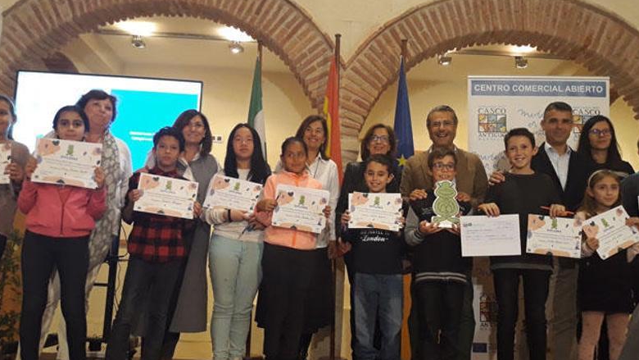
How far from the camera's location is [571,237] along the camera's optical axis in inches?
128

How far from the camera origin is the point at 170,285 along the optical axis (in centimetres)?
319

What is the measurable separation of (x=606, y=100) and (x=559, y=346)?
2.06 meters

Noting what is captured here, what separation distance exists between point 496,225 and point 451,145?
0.77 meters

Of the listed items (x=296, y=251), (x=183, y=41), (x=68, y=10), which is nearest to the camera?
(x=296, y=251)

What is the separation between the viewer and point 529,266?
328 cm

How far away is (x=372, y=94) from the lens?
4.97 meters

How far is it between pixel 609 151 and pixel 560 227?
36.9 inches

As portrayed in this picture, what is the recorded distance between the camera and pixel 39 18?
200 inches

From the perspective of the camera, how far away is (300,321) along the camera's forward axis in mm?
3162

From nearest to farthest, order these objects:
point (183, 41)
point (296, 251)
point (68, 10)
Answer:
point (296, 251) → point (68, 10) → point (183, 41)

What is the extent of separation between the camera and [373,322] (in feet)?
10.9

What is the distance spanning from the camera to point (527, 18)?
5.08m

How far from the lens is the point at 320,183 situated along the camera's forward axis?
3537 millimetres

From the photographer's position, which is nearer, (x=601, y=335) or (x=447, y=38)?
(x=601, y=335)

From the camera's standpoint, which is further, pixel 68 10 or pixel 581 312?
pixel 68 10

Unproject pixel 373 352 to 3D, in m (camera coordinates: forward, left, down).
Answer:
(3.27, -0.32, 1.02)

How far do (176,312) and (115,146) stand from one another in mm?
1101

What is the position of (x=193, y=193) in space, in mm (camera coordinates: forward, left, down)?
(3256, 736, 82)

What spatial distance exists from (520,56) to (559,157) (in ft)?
11.8

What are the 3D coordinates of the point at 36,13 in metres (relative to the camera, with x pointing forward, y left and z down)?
(5.07, 2.56, -1.50)

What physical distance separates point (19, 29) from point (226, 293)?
11.3ft
